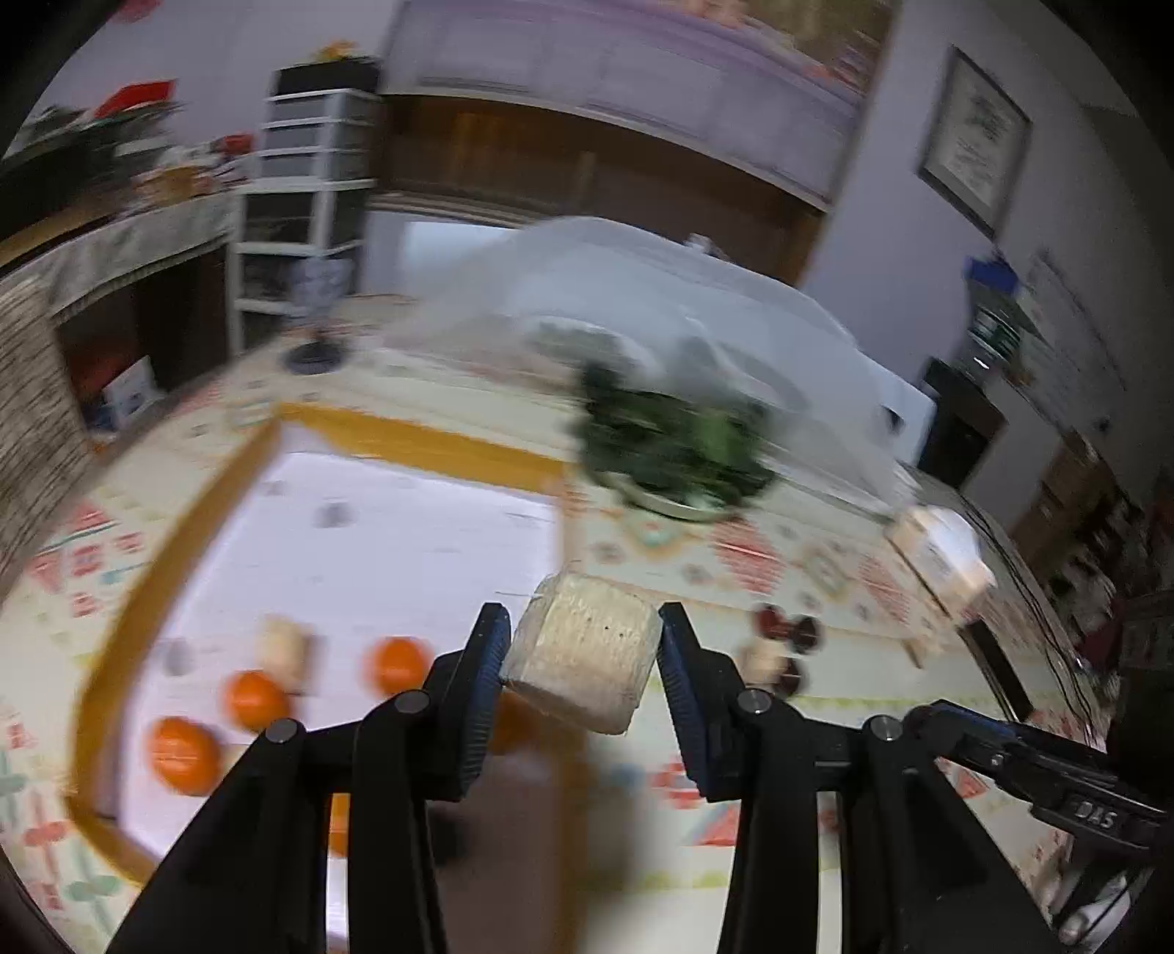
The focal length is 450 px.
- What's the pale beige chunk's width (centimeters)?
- Approximately 3.5 cm
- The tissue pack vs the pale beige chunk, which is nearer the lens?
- The pale beige chunk
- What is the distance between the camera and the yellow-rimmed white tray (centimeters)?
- Approximately 30.7 cm
